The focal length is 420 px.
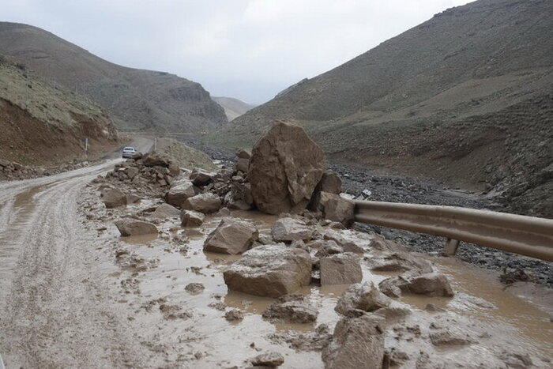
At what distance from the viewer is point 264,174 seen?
9000 mm

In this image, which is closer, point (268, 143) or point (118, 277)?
point (118, 277)

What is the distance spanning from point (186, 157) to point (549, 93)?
26.1m

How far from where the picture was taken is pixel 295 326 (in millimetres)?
3578

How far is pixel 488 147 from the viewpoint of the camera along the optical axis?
27344 mm

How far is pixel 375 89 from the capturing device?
2960 inches

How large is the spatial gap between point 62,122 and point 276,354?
35.1 meters

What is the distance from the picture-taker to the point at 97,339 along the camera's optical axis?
10.6 ft

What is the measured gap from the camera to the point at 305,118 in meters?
73.0

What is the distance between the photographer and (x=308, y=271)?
464 cm

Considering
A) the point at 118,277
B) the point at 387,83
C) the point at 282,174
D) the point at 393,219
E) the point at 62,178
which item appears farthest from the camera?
the point at 387,83

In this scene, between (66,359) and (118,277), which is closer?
(66,359)

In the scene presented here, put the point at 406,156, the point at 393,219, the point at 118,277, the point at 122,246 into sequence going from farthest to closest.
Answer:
the point at 406,156
the point at 393,219
the point at 122,246
the point at 118,277

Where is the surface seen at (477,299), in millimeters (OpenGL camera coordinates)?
(2070, -1187, -4320)

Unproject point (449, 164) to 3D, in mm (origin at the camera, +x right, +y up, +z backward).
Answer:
(11940, 1366, -29031)

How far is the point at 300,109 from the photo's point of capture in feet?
253

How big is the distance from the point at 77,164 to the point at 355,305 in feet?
85.3

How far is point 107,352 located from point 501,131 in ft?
97.8

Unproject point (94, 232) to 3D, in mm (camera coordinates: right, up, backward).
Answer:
(-3181, -842, -7332)

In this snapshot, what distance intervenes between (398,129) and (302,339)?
127 ft

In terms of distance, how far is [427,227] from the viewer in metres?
6.56

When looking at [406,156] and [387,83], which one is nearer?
[406,156]

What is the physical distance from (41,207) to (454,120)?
3228 cm
